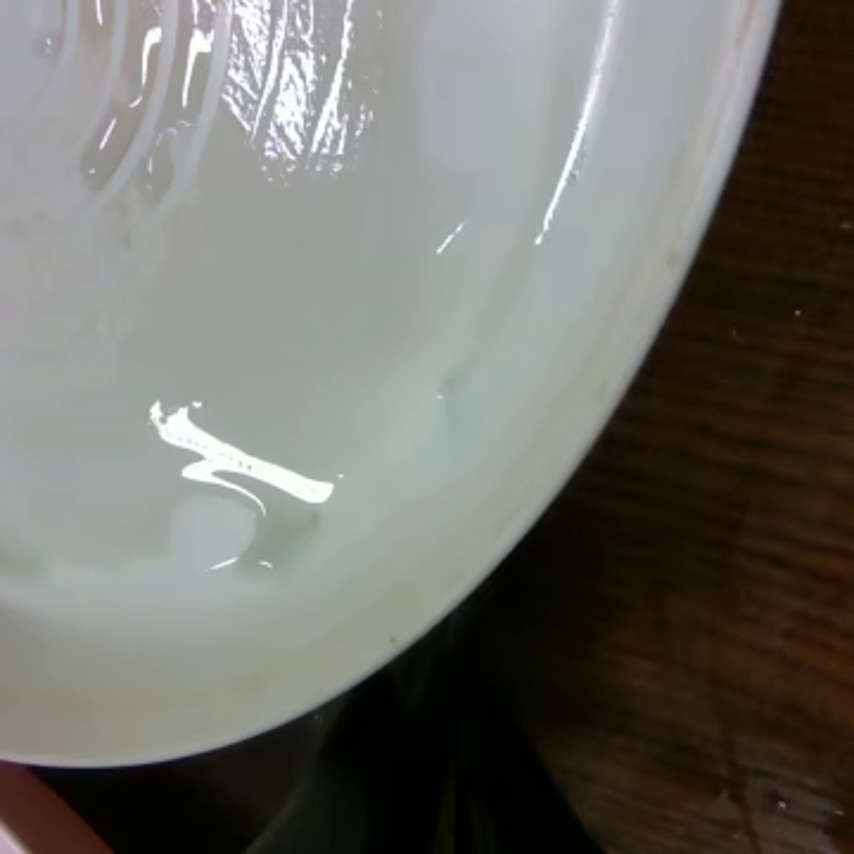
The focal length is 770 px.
Along the tool axis, the white plate at (207,276) sits beyond the tool tip by 3.0 centimeters.
To reach the white plate at (207,276), the hand has to go left.
On the wrist cam picture, the white plate at (207,276) is away from where the fingers aim, vertically, by 4.6 centimeters up.
